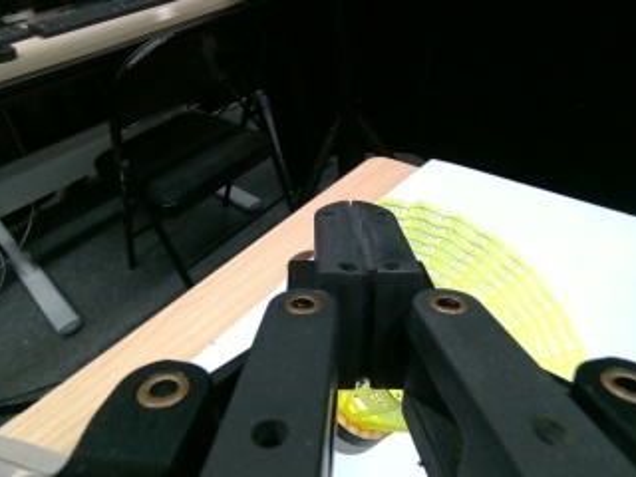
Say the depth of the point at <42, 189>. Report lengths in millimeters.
1445 mm

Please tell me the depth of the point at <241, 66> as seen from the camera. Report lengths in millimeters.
1111 mm

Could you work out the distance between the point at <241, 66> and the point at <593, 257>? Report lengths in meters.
0.948 m

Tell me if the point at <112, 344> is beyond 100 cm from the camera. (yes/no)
Yes

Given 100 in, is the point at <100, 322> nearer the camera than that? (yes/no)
Yes

